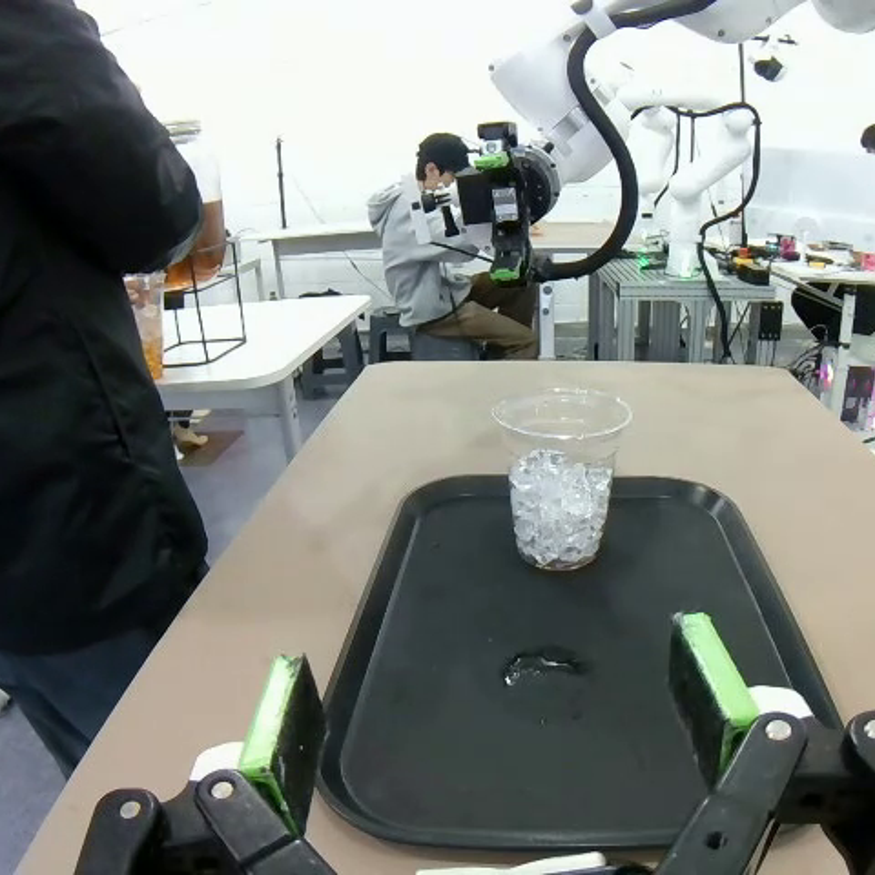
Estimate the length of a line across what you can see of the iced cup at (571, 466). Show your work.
True size ≈ 12.4 cm
Edge pixels: (557, 388), (589, 562)
Size in pixels = √((589 - 557)² + (562 - 388)²) = 177 px
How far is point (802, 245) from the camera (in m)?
2.287
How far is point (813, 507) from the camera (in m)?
0.514
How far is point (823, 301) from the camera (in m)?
2.462
